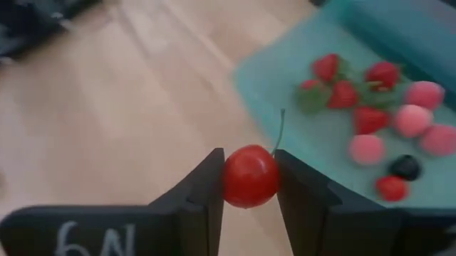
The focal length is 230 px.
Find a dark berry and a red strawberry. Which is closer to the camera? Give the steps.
Dark berry: pixel (404, 169), depth ≈ 22.6 cm
Red strawberry: pixel (344, 99), depth ≈ 25.3 cm
Compare the depths: 22.6 < 25.3
Answer: dark berry
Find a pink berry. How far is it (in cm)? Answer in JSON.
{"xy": [414, 117], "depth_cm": 23.2}
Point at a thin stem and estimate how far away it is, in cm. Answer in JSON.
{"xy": [282, 110], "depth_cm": 28.3}
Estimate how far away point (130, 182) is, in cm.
27.4
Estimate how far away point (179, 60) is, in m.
0.331
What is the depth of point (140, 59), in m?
0.341
